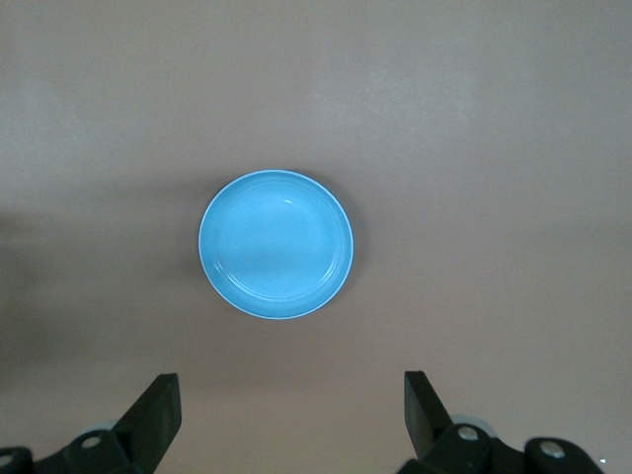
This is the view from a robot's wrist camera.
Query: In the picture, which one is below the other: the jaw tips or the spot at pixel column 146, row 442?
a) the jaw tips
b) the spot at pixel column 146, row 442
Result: b
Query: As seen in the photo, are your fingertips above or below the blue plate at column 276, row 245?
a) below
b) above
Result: a
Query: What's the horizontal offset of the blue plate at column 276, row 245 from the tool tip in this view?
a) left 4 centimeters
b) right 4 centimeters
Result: a
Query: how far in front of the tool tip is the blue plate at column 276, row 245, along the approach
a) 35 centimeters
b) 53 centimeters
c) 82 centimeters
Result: a
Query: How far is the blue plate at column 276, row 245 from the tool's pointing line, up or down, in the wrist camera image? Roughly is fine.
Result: up 1 centimeter
